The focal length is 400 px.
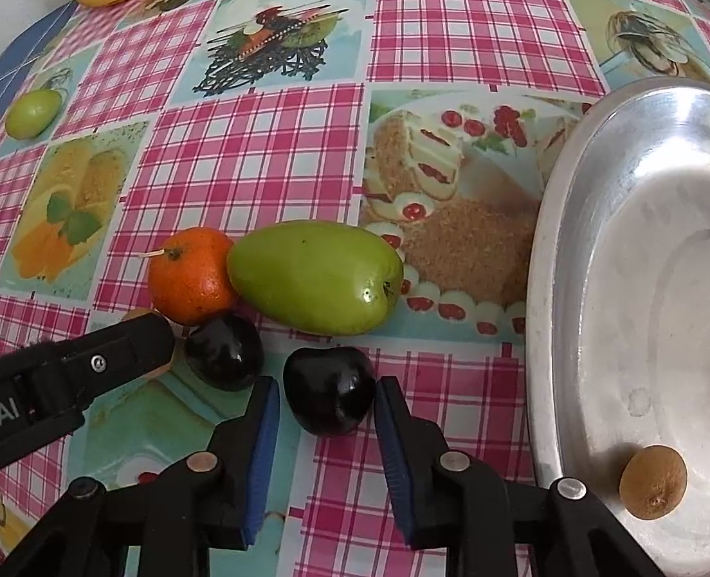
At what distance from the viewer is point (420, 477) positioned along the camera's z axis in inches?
2.94

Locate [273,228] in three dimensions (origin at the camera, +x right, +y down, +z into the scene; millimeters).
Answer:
(-25, -19, 121)

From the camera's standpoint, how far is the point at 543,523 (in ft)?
0.212

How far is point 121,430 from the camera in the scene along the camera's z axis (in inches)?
5.38

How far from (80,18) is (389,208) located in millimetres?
483

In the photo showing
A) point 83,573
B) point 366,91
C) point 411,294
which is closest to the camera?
point 83,573

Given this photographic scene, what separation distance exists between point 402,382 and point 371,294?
0.035 m

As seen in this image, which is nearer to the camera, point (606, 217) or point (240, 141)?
point (606, 217)

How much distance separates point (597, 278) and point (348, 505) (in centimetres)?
11.6

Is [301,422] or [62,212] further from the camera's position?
[62,212]

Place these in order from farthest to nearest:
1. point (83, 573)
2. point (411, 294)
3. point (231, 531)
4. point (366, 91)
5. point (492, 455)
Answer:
point (366, 91) → point (411, 294) → point (492, 455) → point (231, 531) → point (83, 573)

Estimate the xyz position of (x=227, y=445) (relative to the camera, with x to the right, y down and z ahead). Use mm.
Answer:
(-29, 36, 82)

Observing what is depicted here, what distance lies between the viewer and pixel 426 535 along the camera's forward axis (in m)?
0.065

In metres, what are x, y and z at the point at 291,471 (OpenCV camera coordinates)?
(-0.021, 0.062, 0.123)

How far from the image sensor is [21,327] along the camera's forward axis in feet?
0.546

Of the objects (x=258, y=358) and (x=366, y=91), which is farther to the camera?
(x=366, y=91)

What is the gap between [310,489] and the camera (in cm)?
12.0

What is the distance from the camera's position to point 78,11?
32.1 centimetres

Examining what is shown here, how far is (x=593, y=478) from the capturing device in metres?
0.102

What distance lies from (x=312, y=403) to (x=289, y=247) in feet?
0.152

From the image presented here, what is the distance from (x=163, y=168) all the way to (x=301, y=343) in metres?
0.120

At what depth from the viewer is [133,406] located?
139mm

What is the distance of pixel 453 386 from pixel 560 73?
157mm
